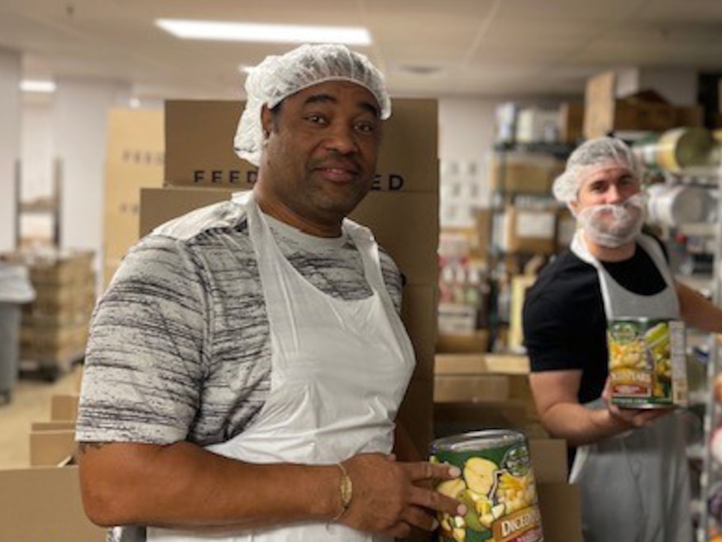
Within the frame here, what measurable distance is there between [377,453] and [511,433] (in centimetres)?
21

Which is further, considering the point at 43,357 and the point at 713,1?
the point at 43,357

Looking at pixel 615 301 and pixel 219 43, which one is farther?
pixel 219 43

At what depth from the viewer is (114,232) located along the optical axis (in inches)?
128

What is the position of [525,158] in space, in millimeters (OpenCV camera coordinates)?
(1458, -997, 8133)

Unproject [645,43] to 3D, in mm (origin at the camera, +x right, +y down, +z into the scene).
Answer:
(1772, -1417, 5665)

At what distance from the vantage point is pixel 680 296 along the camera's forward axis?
258 cm

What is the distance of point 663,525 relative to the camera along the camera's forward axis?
2348mm

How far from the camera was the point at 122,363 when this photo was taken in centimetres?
124

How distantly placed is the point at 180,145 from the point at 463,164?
8706 millimetres

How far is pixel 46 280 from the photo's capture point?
281 inches

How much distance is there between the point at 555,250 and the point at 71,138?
6306 millimetres

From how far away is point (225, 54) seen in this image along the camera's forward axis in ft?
24.6

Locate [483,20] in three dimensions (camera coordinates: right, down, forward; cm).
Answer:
(71, -145, 529)

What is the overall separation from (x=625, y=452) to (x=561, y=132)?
390cm

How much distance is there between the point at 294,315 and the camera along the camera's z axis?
136 centimetres

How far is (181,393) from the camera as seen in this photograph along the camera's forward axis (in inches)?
49.7

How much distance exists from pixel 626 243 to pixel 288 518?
1369 mm

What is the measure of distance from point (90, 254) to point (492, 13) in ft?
14.1

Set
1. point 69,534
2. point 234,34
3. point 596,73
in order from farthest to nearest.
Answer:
point 596,73, point 234,34, point 69,534

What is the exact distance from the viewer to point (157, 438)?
1234 millimetres

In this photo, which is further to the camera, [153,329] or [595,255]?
[595,255]

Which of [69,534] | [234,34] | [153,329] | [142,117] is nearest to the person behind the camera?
[153,329]
